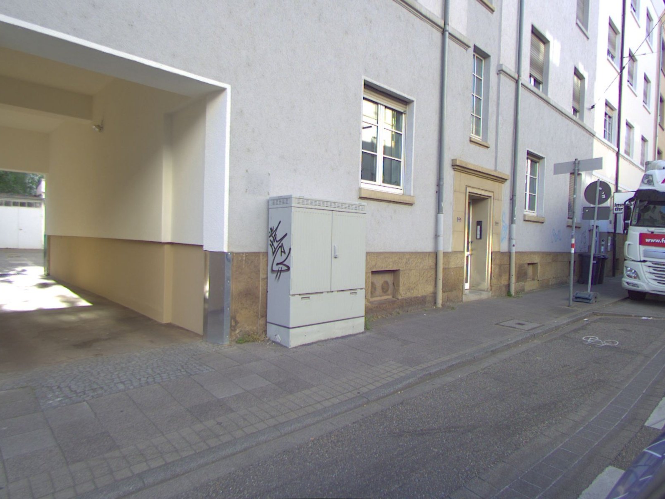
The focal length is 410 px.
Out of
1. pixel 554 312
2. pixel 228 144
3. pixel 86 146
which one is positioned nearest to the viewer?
pixel 228 144

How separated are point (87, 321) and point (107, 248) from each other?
264cm

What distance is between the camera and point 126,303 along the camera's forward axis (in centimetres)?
754

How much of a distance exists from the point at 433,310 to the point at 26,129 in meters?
12.4

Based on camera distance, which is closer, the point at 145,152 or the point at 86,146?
the point at 145,152

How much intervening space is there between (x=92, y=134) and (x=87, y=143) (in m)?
0.42

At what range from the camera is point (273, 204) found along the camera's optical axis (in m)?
5.41

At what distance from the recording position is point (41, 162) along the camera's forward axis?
1216cm

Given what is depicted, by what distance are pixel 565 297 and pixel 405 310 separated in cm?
536

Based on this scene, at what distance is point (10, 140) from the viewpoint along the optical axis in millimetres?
11627

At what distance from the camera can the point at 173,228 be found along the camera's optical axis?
20.3 ft

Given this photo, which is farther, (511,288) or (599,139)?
(599,139)

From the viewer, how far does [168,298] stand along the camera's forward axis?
6.31 metres

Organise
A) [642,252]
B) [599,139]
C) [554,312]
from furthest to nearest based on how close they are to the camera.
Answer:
[599,139] → [642,252] → [554,312]

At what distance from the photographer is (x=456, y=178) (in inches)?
347

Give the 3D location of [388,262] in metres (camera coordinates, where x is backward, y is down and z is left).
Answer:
(-7.28, 0.22, -0.99)

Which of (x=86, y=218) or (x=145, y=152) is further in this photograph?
(x=86, y=218)

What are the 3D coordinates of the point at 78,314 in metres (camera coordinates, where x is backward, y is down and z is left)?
(-6.56, 1.00, 4.06)

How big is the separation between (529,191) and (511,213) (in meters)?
1.80

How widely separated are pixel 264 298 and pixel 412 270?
131 inches

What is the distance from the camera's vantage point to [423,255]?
802 centimetres

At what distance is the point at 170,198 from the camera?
6.21 metres

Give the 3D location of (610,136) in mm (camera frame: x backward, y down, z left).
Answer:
(-17179, -4478, -11490)
